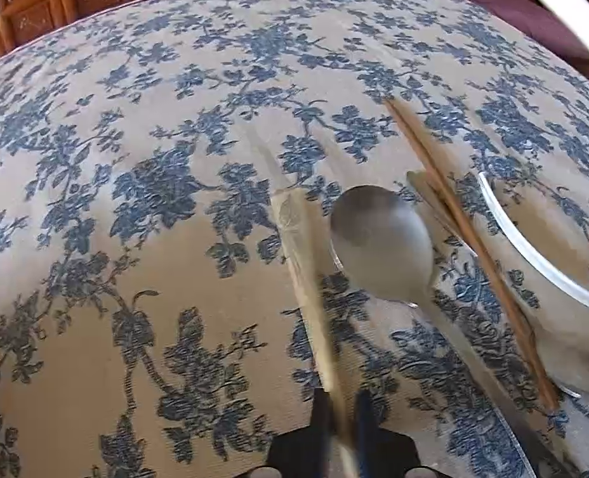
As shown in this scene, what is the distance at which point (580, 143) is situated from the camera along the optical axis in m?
0.228

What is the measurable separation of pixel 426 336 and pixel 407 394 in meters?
0.025

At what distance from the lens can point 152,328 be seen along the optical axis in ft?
0.475

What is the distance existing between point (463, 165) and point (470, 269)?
74 mm

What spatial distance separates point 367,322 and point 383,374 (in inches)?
0.84

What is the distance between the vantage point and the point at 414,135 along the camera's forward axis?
0.216 metres

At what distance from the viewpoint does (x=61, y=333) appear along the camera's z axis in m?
0.145

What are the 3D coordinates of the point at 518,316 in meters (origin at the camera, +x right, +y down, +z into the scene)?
(0.090, 0.029, 0.136)

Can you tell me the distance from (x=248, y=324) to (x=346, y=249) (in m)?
0.048

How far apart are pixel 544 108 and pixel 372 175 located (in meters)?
0.185

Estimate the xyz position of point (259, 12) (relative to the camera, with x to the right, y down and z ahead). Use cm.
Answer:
(-4.6, -25.3, 38.0)

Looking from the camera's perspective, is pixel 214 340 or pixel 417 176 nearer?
pixel 214 340

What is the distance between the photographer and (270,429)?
118 millimetres

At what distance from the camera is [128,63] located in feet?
1.023

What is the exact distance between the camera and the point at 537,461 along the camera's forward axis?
10.3 centimetres

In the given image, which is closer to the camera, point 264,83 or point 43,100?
point 264,83

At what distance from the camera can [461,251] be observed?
16.4 cm

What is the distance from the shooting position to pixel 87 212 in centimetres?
19.0

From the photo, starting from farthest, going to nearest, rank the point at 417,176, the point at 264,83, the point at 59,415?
the point at 264,83 > the point at 417,176 > the point at 59,415

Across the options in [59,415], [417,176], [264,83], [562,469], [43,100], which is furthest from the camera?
[43,100]

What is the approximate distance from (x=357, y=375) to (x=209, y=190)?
0.116 metres

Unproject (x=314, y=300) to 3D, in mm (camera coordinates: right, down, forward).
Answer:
(8, 24, 149)
